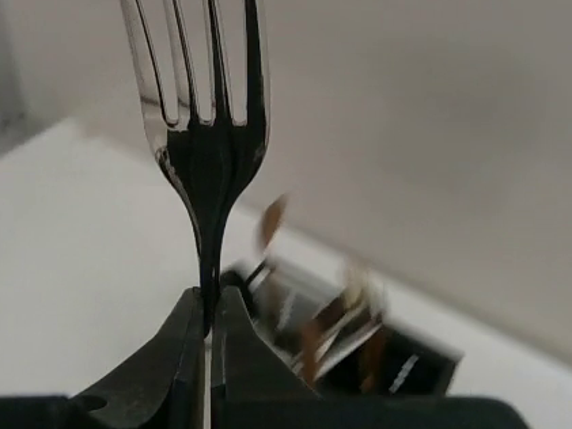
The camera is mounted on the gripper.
### what is distance of pixel (292, 268) to the camera
around 659 mm

### how far away is pixel (185, 154) from the camera in this shot
around 124 mm

### Of pixel (397, 334) and pixel (423, 228), which lies nearer to the camera?
pixel (397, 334)

### How far is pixel (527, 397) from me, looking through this camera?
around 585 mm

### I'm wondering how far pixel (180, 374) is from pixel (527, 397).
around 594 mm

### Compare pixel (180, 374) with pixel (129, 418): which one is closer to the camera?
pixel (129, 418)

### Judging from the image, how far is pixel (397, 334) from pixel (185, 154)?
around 371 mm

